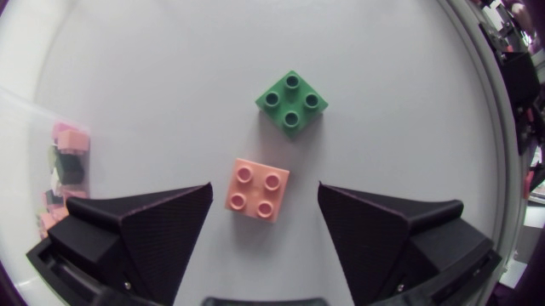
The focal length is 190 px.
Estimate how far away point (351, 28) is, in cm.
13.2
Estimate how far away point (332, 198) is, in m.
0.090
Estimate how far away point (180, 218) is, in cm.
7.1
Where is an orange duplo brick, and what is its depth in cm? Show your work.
Location: (258, 190)
Endpoints: (230, 183), (282, 197)
Apparent size = √((282 − 230)² + (197 − 183)²) = 54 px
Real size ≈ 3.0 cm
Depth = focal length × real size / apparent size = 190 × 3.0 / 54 = 10.6 cm
